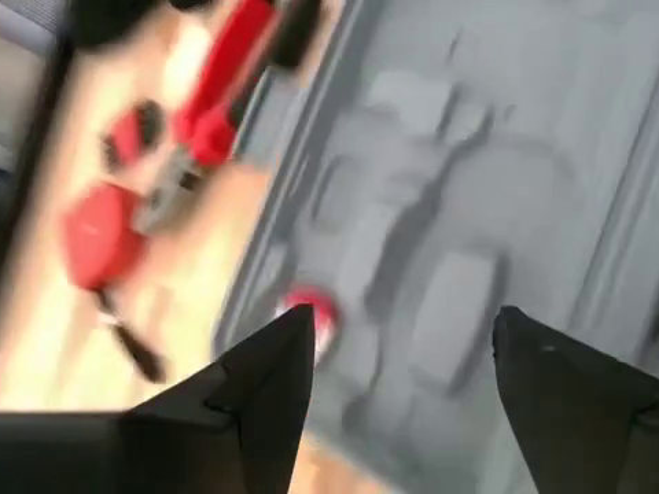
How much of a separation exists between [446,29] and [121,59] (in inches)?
10.42

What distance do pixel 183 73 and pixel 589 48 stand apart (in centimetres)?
24.2

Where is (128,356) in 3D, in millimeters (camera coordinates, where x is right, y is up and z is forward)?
(-113, -62, 260)

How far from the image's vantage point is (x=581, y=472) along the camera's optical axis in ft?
0.21

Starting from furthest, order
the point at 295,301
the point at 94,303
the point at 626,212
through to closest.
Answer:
the point at 94,303
the point at 295,301
the point at 626,212

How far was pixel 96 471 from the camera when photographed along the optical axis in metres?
0.04

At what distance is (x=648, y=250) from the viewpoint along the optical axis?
4.68 inches

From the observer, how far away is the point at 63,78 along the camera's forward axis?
1.310 feet

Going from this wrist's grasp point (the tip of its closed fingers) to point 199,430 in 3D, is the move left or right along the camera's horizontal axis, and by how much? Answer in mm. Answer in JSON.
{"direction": "left", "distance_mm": 33}

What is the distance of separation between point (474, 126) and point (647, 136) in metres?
0.06

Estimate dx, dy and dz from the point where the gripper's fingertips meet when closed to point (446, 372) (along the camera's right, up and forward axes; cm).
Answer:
(2.0, -2.2, 3.9)

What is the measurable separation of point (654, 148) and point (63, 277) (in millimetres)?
347

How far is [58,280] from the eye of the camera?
0.33 meters

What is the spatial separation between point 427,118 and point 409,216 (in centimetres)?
4.6

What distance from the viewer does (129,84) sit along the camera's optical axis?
13.11 inches

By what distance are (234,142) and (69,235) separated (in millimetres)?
130

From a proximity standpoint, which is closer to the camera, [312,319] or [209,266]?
[312,319]

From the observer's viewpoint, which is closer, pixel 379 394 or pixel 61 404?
pixel 379 394

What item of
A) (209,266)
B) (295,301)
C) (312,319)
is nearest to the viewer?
(312,319)

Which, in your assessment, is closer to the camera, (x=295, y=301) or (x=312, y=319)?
(x=312, y=319)

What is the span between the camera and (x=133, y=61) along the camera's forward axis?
13.26 inches

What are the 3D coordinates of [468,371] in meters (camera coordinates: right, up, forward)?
(0.046, -0.041, 0.142)

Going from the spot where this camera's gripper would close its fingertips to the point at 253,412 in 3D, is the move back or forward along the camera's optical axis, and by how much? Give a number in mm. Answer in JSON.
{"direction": "back", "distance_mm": 45}

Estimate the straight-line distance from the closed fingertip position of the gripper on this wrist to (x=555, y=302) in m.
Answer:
0.06

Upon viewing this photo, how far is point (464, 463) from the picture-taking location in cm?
13.8

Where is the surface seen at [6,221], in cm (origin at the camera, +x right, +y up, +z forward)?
(-26.6, 2.1, 38.9)

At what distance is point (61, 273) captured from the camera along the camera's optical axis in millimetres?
325
